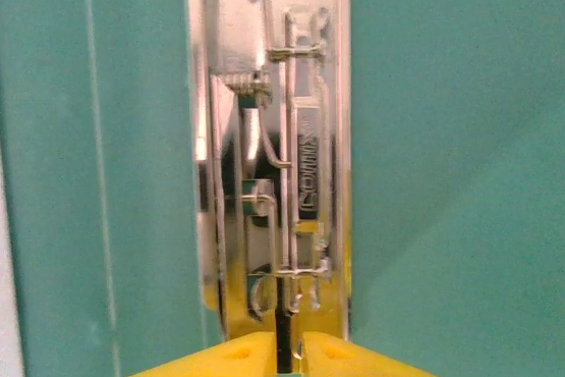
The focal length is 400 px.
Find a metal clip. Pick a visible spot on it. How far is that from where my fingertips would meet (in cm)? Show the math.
Where the fingertips would meet: at (289, 351), depth ~ 9.5 cm
Metal clip: at (270, 50), depth ~ 7.9 cm
Ahead = object depth - fingertip depth = 7.9 - 9.5 = -1.6 cm
Right of the fingertips ~ -0.4 cm
Down from the fingertips ~ -6.5 cm
Total distance = sqrt(ahead**2 + right**2 + down**2) = sqrt((-1.6)**2 + (-0.4)**2 + (-6.5)**2) = 6.7 cm
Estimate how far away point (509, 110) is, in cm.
9.7
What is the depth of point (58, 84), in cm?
8.5
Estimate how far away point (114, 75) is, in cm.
8.6
